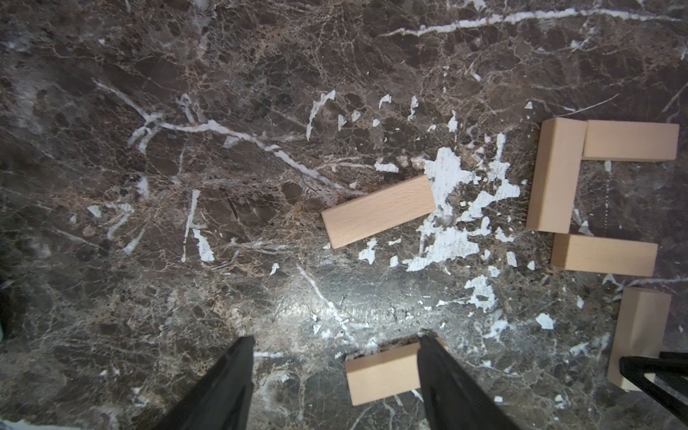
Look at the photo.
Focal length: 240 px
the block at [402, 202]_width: 2.9 cm
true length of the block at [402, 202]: 8.9 cm
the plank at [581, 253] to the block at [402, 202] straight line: 16.8 cm
